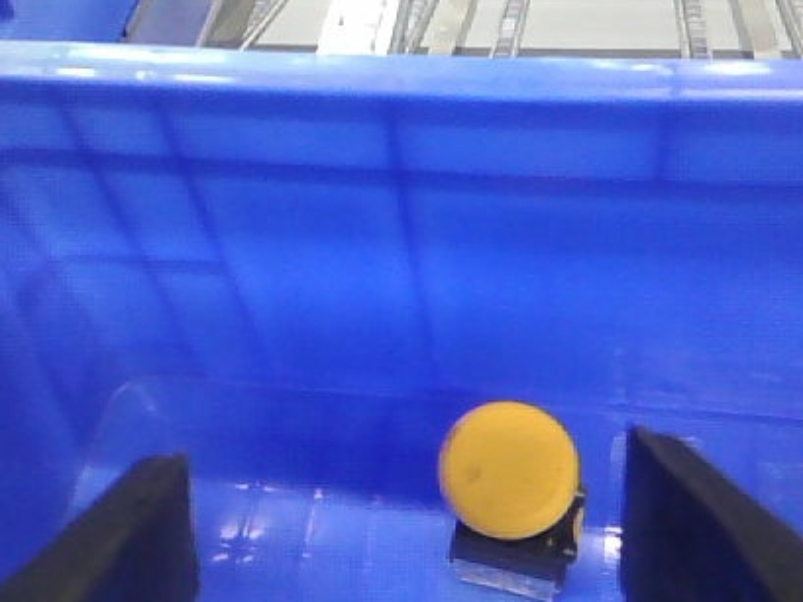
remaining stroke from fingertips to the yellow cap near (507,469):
13 cm
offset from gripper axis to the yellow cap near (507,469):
right 3 cm, then down 8 cm
